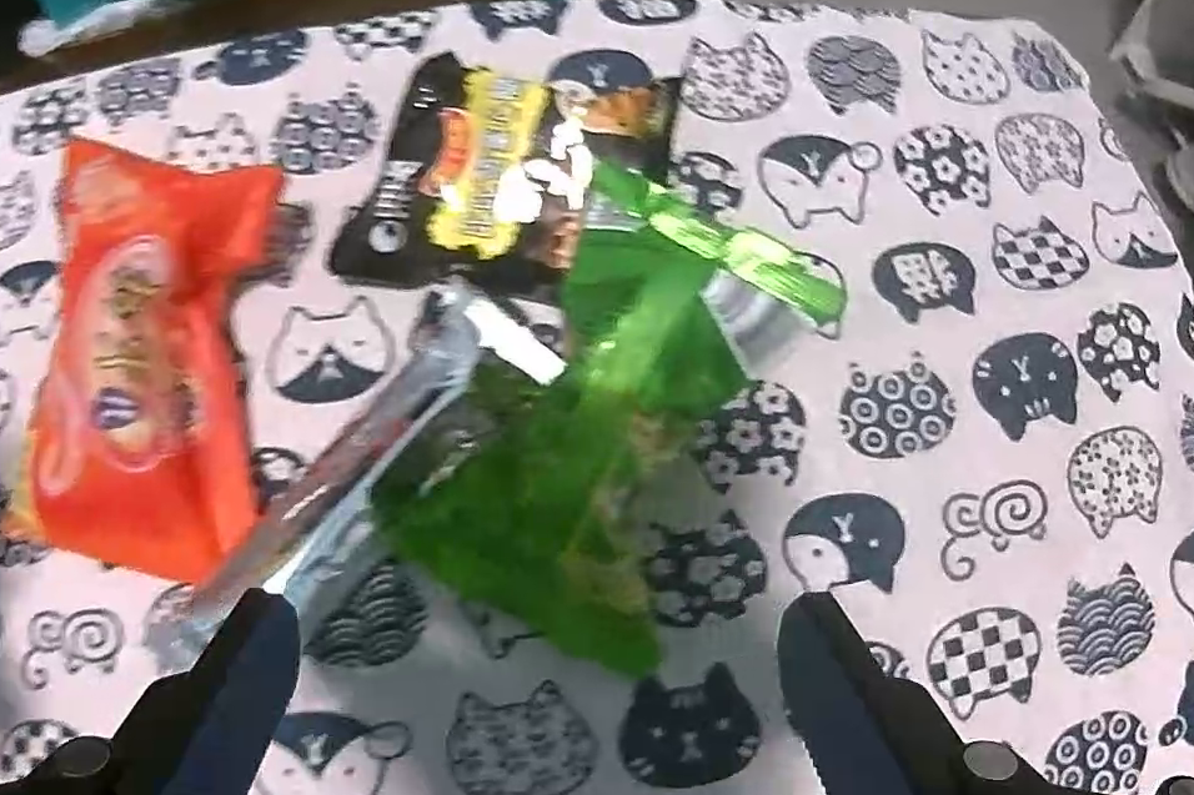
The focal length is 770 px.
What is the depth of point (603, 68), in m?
0.266
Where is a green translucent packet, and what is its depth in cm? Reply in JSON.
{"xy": [600, 462], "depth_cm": 17.8}
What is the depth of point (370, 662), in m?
0.215
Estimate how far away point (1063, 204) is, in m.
0.241
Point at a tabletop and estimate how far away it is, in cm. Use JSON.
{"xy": [1012, 724], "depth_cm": 19.2}
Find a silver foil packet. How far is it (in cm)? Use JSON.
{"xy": [366, 468], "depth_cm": 20.9}
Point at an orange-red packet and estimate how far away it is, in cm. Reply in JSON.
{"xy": [144, 362], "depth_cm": 20.4}
